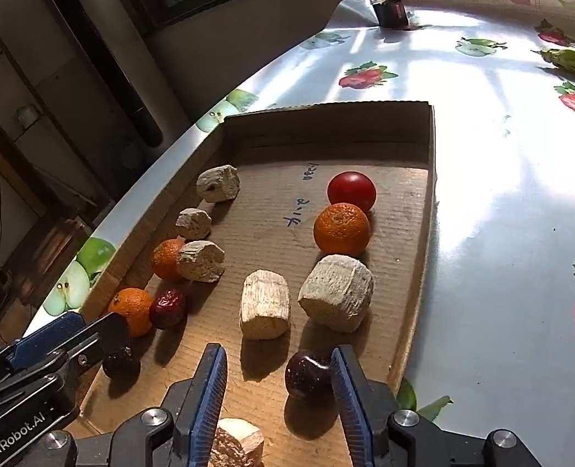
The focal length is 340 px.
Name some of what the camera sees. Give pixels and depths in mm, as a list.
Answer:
- small dark jar (389, 9): 483 mm
- dark plum (308, 375): 139 mm
- beige chunk (236, 445): 121 mm
- cardboard tray (271, 144): 317 mm
- shiny fruit-print cloth (557, 193): 179 mm

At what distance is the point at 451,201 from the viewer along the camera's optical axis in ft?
0.68

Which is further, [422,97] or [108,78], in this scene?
[108,78]

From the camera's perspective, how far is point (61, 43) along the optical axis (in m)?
1.32

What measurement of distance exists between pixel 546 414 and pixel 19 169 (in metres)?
2.09

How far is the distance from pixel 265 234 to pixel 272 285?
6.9 cm

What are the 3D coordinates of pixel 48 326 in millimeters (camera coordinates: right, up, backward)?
(-148, -54, -165)

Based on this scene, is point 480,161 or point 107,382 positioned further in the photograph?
point 480,161

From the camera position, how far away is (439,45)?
0.40 m

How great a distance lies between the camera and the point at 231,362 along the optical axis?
17.7 centimetres

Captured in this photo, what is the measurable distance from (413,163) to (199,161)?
187 millimetres

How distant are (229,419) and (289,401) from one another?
0.108ft

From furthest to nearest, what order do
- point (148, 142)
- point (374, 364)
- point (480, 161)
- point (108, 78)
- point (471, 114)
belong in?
point (148, 142) → point (108, 78) → point (471, 114) → point (480, 161) → point (374, 364)

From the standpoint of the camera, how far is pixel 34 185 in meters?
1.49

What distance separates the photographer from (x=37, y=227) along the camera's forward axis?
1423mm

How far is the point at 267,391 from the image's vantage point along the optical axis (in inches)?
6.23

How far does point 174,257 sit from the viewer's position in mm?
221

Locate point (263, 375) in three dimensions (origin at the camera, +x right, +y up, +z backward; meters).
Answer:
(-0.012, -0.074, -0.165)
